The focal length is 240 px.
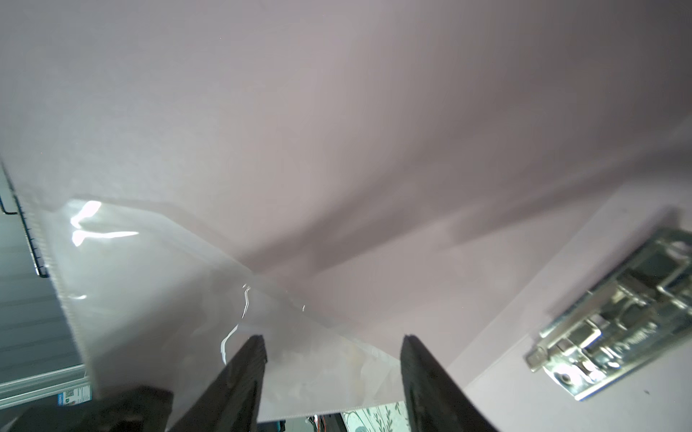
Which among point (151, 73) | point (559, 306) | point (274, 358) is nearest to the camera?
point (151, 73)

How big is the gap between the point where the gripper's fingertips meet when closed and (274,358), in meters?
0.032

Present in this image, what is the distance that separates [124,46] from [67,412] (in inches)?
5.57

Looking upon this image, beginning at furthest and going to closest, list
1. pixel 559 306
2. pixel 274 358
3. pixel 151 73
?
pixel 559 306 → pixel 274 358 → pixel 151 73

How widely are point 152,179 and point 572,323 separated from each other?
214mm

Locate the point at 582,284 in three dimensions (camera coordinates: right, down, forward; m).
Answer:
(0.139, 0.039, 0.136)

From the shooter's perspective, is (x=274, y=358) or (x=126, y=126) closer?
(x=126, y=126)

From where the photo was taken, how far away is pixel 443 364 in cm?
19.6

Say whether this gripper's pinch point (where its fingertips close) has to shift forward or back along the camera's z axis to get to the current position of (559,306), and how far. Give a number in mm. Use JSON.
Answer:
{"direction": "forward", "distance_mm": 50}

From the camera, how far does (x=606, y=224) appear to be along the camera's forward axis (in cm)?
12.7

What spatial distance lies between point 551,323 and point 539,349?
18mm

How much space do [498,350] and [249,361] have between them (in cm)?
18.3

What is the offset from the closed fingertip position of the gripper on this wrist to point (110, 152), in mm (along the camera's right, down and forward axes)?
(-59, -65, -29)

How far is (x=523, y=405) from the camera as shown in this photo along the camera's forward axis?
0.162 meters

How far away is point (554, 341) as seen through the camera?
0.483 feet

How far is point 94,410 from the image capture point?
98 mm

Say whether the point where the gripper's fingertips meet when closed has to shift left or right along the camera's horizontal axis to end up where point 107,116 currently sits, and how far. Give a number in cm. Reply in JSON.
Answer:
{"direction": "left", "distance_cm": 5.5}

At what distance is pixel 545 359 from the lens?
0.496 ft

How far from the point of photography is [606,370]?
0.129 m

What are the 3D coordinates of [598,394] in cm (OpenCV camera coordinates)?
(14.3, 9.3, 13.1)

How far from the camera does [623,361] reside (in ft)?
0.405

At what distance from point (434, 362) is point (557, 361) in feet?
0.425

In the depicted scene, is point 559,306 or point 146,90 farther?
point 559,306

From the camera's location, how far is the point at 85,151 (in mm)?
63

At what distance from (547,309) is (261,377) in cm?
17.0

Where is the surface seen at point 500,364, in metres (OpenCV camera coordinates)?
(0.119, 0.103, 0.174)

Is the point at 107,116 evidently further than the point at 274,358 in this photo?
No
